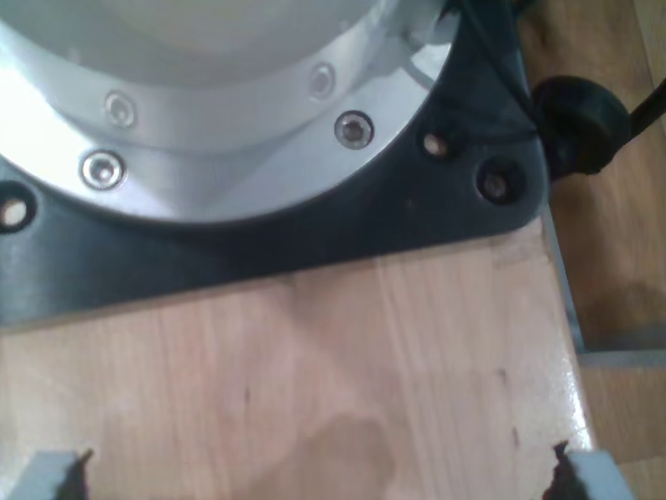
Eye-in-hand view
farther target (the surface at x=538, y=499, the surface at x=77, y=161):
the surface at x=538, y=499
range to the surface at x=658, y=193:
1057 mm
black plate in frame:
yes
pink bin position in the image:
no pink bin in view
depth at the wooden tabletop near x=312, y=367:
184 mm
